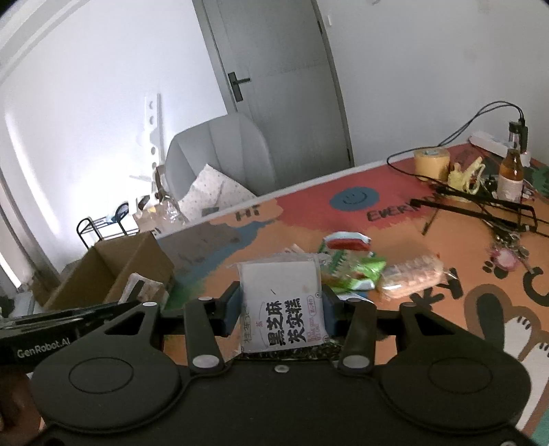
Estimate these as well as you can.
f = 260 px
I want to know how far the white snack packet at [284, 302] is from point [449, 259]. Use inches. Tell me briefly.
They're about 10.8 inches apart.
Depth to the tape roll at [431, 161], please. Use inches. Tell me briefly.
About 16.9 inches.
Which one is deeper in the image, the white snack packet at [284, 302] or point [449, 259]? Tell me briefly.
It's point [449, 259].
